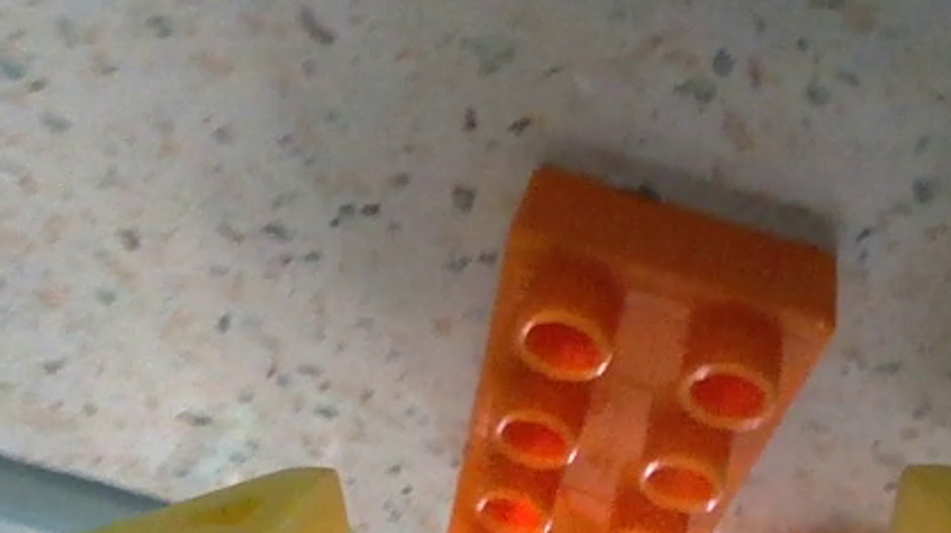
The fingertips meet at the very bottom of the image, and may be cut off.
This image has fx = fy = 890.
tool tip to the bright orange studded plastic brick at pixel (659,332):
21 mm
